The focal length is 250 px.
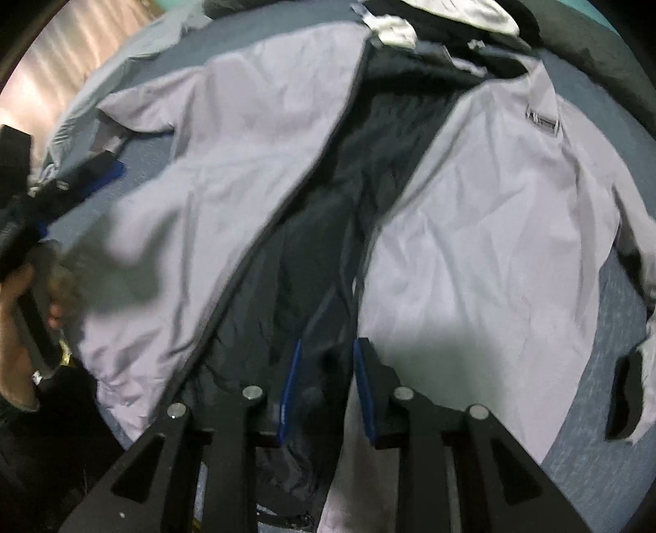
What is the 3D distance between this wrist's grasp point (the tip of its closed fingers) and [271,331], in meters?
0.04

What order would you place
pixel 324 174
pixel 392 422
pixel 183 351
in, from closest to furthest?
pixel 392 422
pixel 183 351
pixel 324 174

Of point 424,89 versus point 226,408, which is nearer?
point 226,408

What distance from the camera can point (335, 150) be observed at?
0.20 meters

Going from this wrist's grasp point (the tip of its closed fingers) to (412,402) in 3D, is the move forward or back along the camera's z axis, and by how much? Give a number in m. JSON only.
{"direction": "back", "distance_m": 0.057}

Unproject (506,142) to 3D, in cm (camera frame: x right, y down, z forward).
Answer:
(17.1, -13.0, 16.7)

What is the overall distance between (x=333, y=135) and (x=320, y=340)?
0.17 meters

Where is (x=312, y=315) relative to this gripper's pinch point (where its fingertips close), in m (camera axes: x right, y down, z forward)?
(-0.010, -0.014, 0.030)

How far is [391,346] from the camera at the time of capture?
6.25 inches

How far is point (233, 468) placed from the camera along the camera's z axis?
0.05 metres

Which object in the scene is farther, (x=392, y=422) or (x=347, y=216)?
(x=347, y=216)

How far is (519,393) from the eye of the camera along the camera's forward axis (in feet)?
0.39

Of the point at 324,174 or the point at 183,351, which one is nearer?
the point at 183,351

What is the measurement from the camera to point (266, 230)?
16.6cm

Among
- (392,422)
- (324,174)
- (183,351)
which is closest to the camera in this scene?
(392,422)

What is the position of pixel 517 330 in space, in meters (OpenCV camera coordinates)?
(0.132, 0.035, 0.135)

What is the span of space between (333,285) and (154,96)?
410mm

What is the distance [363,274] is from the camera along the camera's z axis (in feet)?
0.56

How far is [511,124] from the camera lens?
0.533ft

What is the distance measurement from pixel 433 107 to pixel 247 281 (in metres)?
0.24

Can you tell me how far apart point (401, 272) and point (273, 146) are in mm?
162

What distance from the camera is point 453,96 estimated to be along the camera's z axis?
0.19 m

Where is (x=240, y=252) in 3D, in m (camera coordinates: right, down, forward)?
(-0.058, -0.018, 0.161)

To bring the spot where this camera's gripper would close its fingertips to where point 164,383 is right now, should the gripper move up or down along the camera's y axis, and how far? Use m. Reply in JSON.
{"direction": "down", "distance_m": 0.041}

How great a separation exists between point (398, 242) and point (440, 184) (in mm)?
61

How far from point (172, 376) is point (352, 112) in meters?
0.27

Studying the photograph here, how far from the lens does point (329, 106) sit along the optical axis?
0.678 ft
